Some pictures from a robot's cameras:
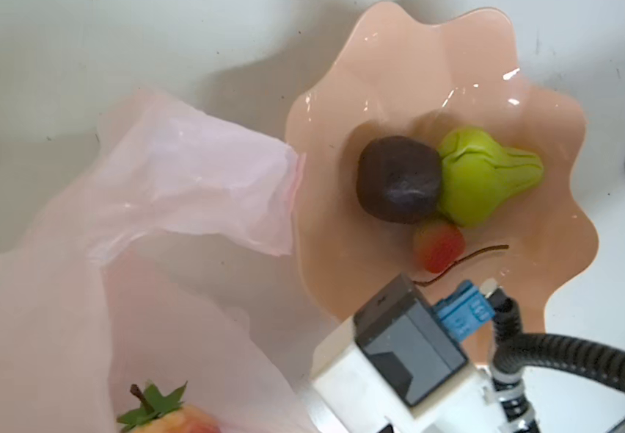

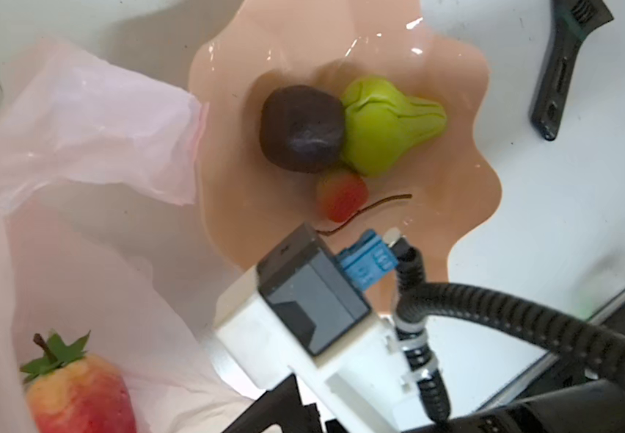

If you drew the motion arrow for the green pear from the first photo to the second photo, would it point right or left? left
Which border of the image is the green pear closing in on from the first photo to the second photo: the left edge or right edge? left edge
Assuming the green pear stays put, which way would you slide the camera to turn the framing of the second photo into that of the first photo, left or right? left
